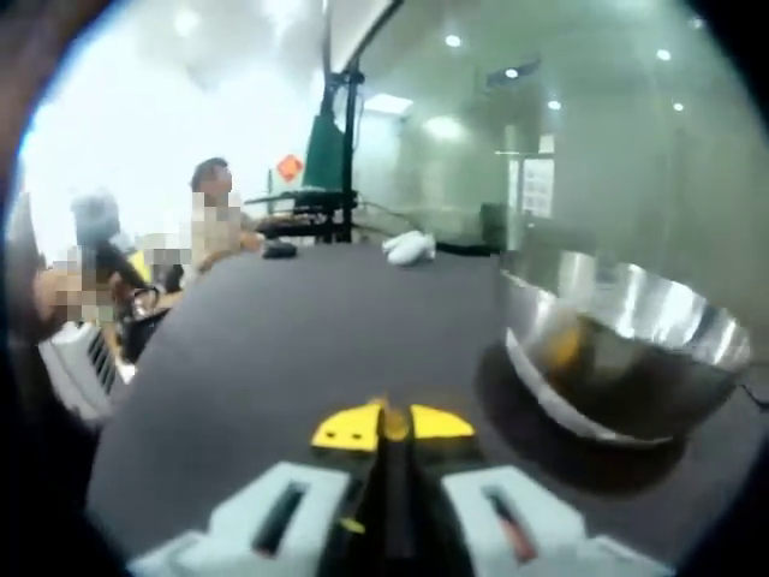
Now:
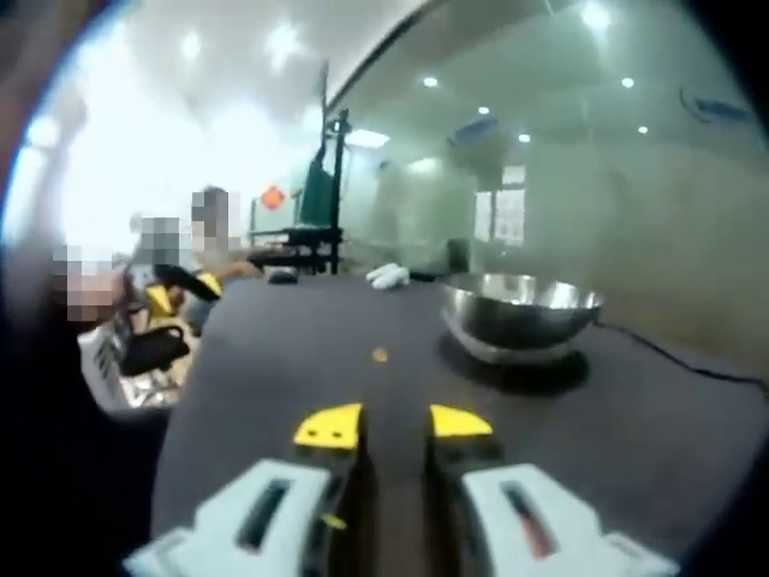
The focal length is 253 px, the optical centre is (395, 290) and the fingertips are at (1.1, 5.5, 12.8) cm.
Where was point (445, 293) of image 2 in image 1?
[510, 287]
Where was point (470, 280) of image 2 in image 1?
[542, 266]
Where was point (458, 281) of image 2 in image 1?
[527, 270]
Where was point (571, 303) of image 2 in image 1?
[689, 322]
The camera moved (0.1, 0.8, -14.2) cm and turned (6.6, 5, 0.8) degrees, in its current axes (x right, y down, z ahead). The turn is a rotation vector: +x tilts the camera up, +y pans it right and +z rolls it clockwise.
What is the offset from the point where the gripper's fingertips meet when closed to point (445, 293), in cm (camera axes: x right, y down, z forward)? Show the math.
In image 1: (510, 287)
Lens distortion: too large to triangulate
Depth by eye: about 25.6 cm
Right of the camera = (x - centre x) * depth / focal length = (445 - 395) * 25.6 / 253 = 5.1 cm
Down from the camera = (y - centre y) * depth / focal length = (293 - 290) * 25.6 / 253 = 0.3 cm
Offset = (right, down, depth) - fingertips = (5.1, 0.3, 25.6) - (1.1, 5.5, 12.8) = (4.0, -5.2, 12.8) cm
Would the fingertips close on that exact spot? no
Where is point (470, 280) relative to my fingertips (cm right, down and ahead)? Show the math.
In image 1: (542, 266)
Lens distortion: too large to triangulate
Depth by eye: about 34.8 cm
Right of the camera: about 10.6 cm
Down from the camera: about -1.5 cm
Offset = (right, down, depth) - fingertips = (10.6, -1.5, 34.8) - (1.1, 5.5, 12.8) = (9.5, -7.0, 22.0) cm
Would the fingertips close on that exact spot? no
